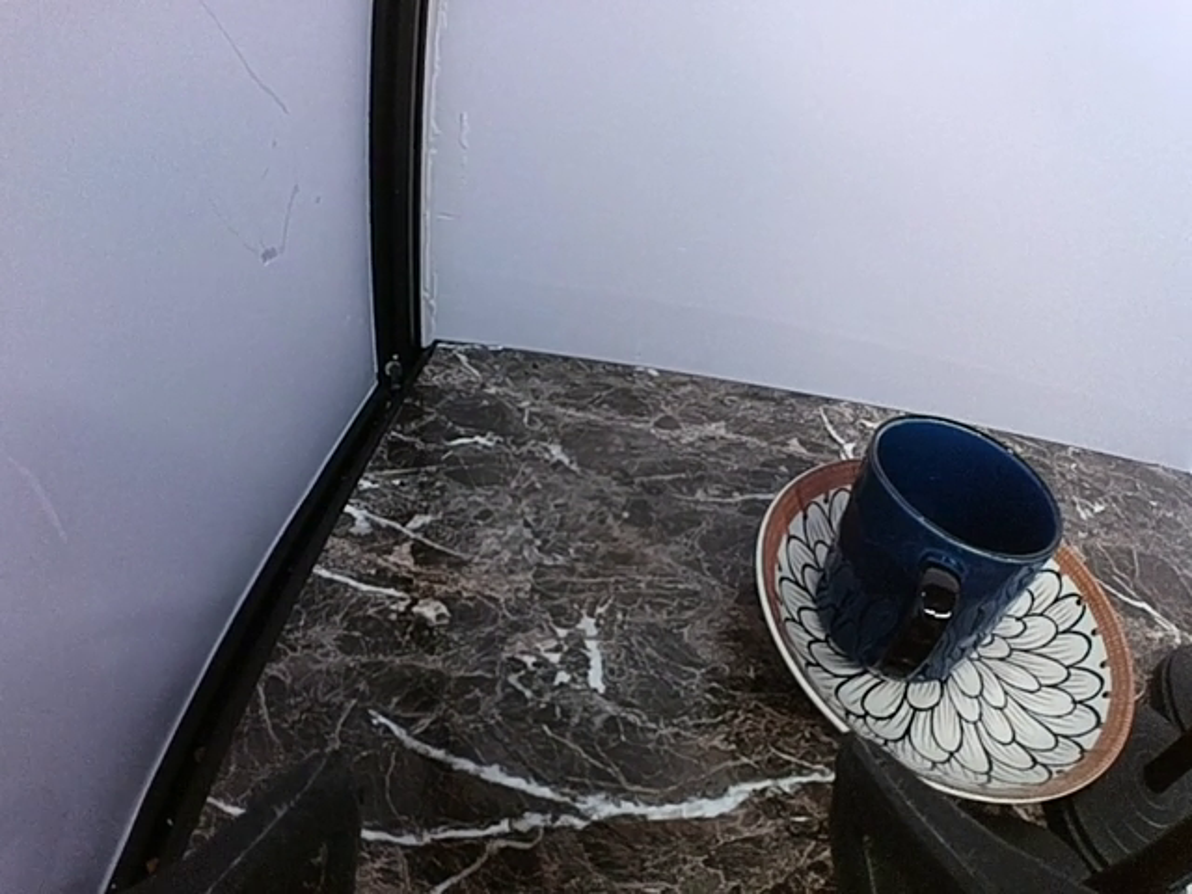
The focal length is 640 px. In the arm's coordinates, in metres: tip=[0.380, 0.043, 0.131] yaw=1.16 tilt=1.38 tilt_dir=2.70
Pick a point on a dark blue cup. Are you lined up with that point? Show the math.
Dark blue cup: at (954, 488)
Where the gripper would land if lowered vertically: below the image
Gap right in the image ~ 0.174 m
Gap up in the image ~ 0.156 m
Image right, in the arm's axes = (cos(yaw), sin(yaw)) = (cos(1.16), sin(1.16)) = (0.399, 0.917)
Image up, in the arm's axes = (-sin(yaw), cos(yaw)) = (-0.917, 0.399)
Move = gap right * image right + gap up * image up = 0.174 * (0.399, 0.917) + 0.156 * (-0.917, 0.399) = (-0.074, 0.222) m
Goal = tip + move = (0.380, 0.043) + (-0.074, 0.222) = (0.306, 0.265) m
Length of the move = sqrt((-0.074)**2 + 0.222**2) = 0.234 m
Lined up (within 0.02 m)? 0.234 >= 0.02, so no
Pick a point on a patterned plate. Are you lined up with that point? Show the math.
Patterned plate: at (1029, 721)
Where the gripper would land if lowered vertically: below the image
Gap right in the image ~ 0.212 m
Gap up in the image ~ 0.066 m
Image right, in the arm's axes = (cos(yaw), sin(yaw)) = (cos(1.16), sin(1.16)) = (0.399, 0.917)
Image up, in the arm's axes = (-sin(yaw), cos(yaw)) = (-0.917, 0.399)
Move = gap right * image right + gap up * image up = 0.212 * (0.399, 0.917) + 0.066 * (-0.917, 0.399) = (0.024, 0.221) m
Goal = tip + move = (0.380, 0.043) + (0.024, 0.221) = (0.404, 0.264) m
Length of the move = sqrt(0.024**2 + 0.221**2) = 0.222 m
Lined up (within 0.02 m)? 0.222 >= 0.02, so no
